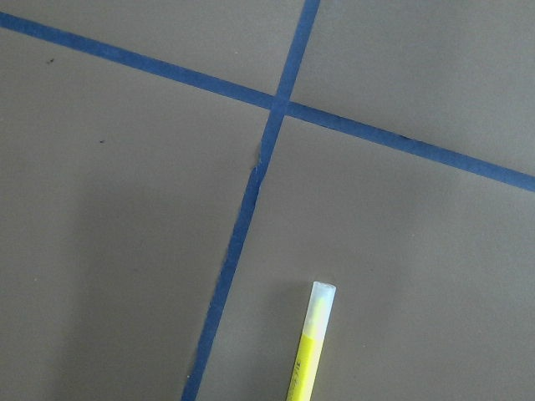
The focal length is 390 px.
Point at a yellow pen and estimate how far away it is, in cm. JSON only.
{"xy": [320, 304], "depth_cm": 26.6}
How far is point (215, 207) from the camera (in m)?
0.268
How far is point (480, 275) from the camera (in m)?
0.270
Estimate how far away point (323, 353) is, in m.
0.272
